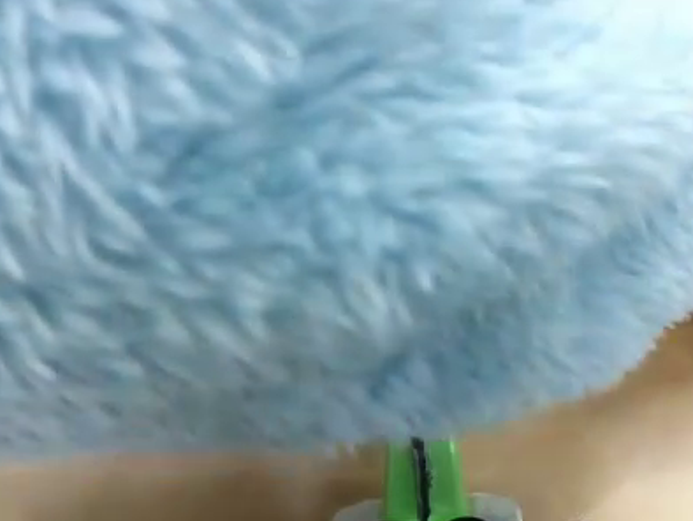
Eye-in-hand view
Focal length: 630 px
- how far apart the surface at column 67, row 513 and the surface at column 625, row 439
Tell me briefly.
- Somewhere around 0.158 m.
- Which is at less depth: the surface at column 667, row 437 or the surface at column 435, row 479? Answer in a sentence.
- The closer one is the surface at column 435, row 479.
- Can you estimate how far the surface at column 435, row 479 is from the surface at column 667, row 437? Tell me briefly.
- Best guess: 0.095 m.
- Is the surface at column 625, row 439 nearer the camera than the surface at column 67, row 513 is?
- Nope.
- What distance is the surface at column 255, row 463 from the camera at? Answer in a sentence.
- The surface at column 255, row 463 sits about 0.163 m away.
- Judging from the image, how far is the surface at column 176, row 477 from the surface at column 50, row 477? Tell me briefly.
- approx 0.036 m
